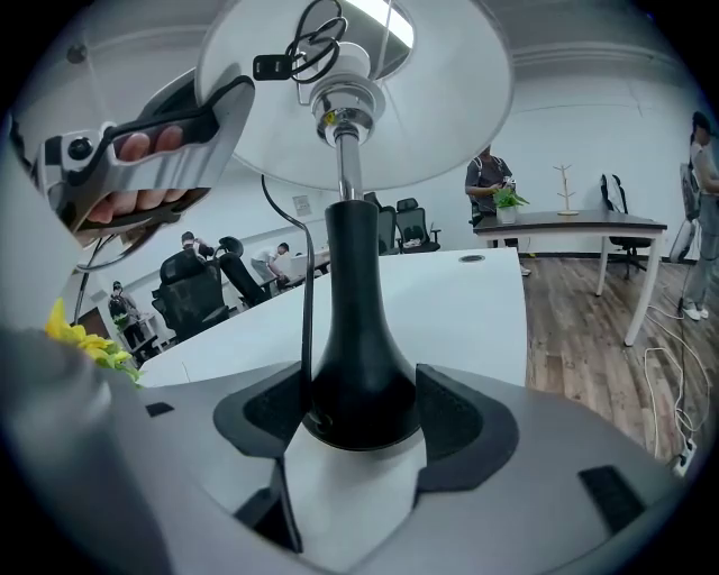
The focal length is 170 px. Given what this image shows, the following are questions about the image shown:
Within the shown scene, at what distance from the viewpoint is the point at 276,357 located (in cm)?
23.3

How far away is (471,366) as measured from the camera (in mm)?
129

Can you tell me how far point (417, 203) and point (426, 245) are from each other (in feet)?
2.342

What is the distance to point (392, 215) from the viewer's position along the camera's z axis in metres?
1.211

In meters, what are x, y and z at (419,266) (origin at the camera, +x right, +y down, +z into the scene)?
(0.163, -0.046, 0.459)

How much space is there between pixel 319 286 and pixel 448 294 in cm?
38.9

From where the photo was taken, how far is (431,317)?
0.738ft

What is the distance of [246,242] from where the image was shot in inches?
141.59

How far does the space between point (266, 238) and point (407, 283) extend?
4.485m

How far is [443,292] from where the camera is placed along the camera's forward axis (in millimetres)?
283

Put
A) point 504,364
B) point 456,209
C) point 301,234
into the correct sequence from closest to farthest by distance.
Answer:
point 504,364
point 456,209
point 301,234

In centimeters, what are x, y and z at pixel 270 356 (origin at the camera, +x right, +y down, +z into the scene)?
(-14.4, 11.6, 23.9)

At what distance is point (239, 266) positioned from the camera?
3.159 ft

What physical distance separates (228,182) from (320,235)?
283.6cm

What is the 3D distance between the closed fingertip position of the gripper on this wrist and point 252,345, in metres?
0.278

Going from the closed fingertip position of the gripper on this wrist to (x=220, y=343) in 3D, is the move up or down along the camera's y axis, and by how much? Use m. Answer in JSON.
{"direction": "down", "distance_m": 0.086}

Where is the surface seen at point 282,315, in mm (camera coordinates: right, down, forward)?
(-192, 78, 392)

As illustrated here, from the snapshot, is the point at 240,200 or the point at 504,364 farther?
the point at 240,200

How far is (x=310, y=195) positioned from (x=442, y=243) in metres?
3.851

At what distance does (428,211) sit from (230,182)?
443.3 cm

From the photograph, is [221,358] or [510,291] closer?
[510,291]

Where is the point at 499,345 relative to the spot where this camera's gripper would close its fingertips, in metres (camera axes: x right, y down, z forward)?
(0.145, 0.009, 0.031)

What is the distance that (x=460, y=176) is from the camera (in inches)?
90.45

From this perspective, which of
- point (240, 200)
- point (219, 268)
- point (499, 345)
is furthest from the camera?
point (240, 200)

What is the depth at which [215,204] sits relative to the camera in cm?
295.1

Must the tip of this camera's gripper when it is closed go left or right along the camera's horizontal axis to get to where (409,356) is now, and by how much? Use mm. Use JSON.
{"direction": "right", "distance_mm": 58}

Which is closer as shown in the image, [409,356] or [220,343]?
[409,356]
